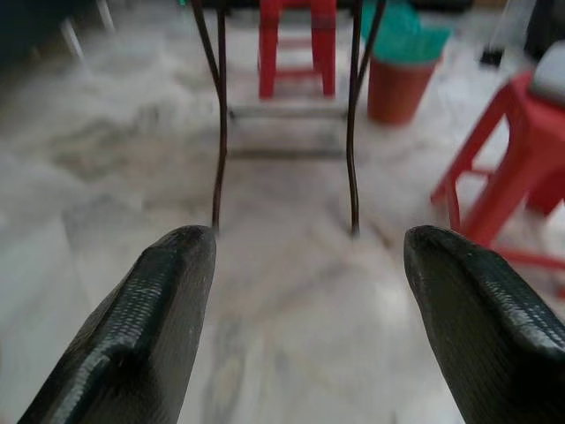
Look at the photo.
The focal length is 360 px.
Is the gap between the camera and point (143, 212) smaller than 54 centimetres? Write 1 for yes and 0 for no.
0
Now find how far point (5, 242) is from point (443, 223). In cm, please. Roughly is fine. Write numbers in words.
one hundred twenty-six centimetres
By how much does the camera's distance to point (285, 255) exceed its distance to point (126, 302)? In cm, please. Roughly is fine. Write numbers in words.
ninety-one centimetres
Report the depth difference of point (443, 223) with respect to point (470, 216). In cm, please. Roughly is fine. Write numbers in words.
twenty-one centimetres
Say the depth of point (5, 242). In cm, please. Roughly is fine. Write numbers in words.
one hundred centimetres
Depth of point (258, 254) from the viewer? In cm, please. Roughly is fine. Write numbers in words.
ninety-eight centimetres
